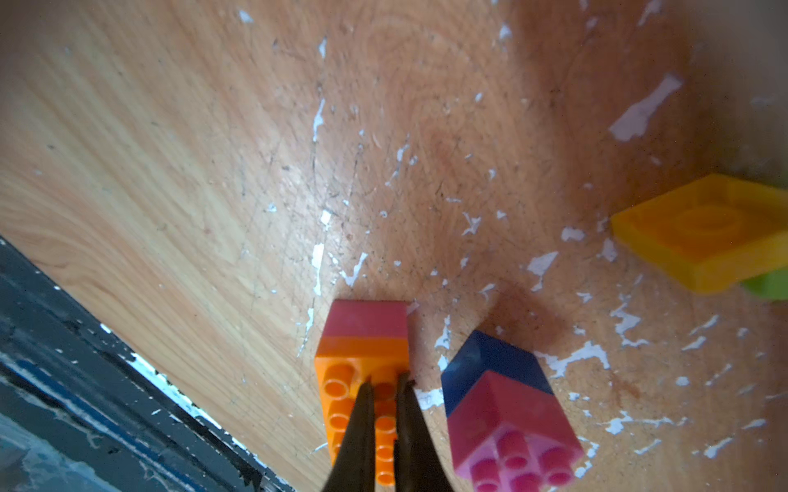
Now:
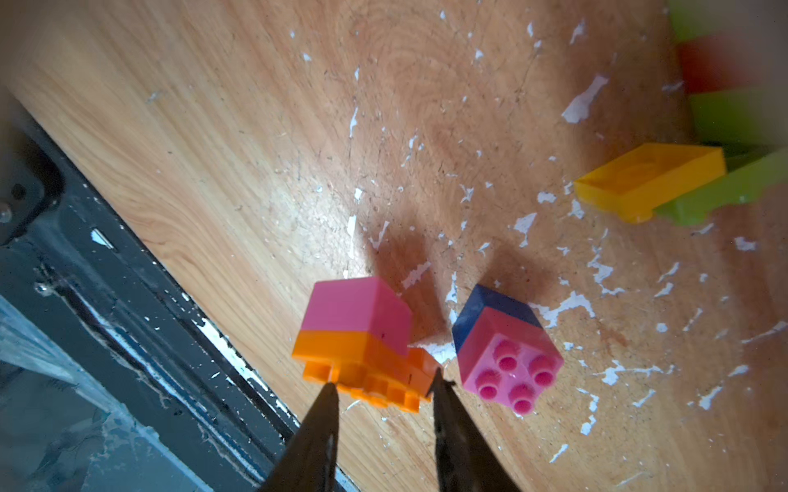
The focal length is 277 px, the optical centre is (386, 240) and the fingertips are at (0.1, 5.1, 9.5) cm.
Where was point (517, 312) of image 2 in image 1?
[524, 374]
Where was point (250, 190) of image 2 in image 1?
[176, 204]
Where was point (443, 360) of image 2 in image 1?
[428, 407]
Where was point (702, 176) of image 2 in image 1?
out of view
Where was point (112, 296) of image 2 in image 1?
[8, 324]
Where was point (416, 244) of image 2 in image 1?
[402, 282]
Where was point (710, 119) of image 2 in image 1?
out of view
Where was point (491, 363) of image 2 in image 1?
[494, 459]
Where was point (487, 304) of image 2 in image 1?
[489, 364]
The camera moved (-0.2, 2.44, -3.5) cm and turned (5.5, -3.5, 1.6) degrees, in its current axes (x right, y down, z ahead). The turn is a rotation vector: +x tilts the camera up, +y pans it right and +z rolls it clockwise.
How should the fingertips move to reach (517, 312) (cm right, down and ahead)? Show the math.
Match in image 1: (524, 374)
Lens distortion: small
With the camera's turn undone = (524, 374) rotated by (-5.5, 3.5, -1.6) degrees = (559, 409)
Disparity in y = 409 − 312 = 97 px
Pixels from centre = 409 − 240 = 169 px
Depth = (focal length × move down − pixels from centre × move ahead) / disparity = (277 × 2.44 − 169 × (-3.5)) / 97 = (675.88 − (-591.5)) / 97 = 1267.38 / 97 = 13.1 cm
Right of the camera ≈ 6.2 cm
Down from the camera ≈ 3.2 cm
From the fingertips = (right, down, depth) − fingertips = (6.2, 3.2, 13.1) − (0.1, 5.1, 9.5) = (6.1, -1.9, 3.6) cm
Would closing now pinch that exact spot? no
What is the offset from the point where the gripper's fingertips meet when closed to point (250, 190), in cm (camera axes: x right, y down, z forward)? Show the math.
Match in image 1: (176, 204)
Lens distortion: small
With the camera's turn undone = (176, 204) rotated by (-5.5, 3.5, -1.6) degrees = (202, 237)
Disparity in x = 202 − 250 = -48 px
Pixels from centre = 202 − 386 = -184 px
Depth = (focal length × move right − pixels from centre × move ahead) / disparity = (277 × (-0.2) − (-184) × (-3.5)) / (-48) = (-55.4 − 644) / (-48) = -699.4 / (-48) = 14.6 cm
Right of the camera = (x − centre x) × depth / focal length = (250 − 386) × 14.6 / 277 = -7.2 cm
Down from the camera = (y − centre y) × depth / focal length = (190 − 240) × 14.6 / 277 = -2.6 cm
From the fingertips = (right, down, depth) − fingertips = (-7.2, -2.6, 14.6) − (0.1, 5.1, 9.5) = (-7.3, -7.7, 5.1) cm
Would closing now pinch that exact spot? no
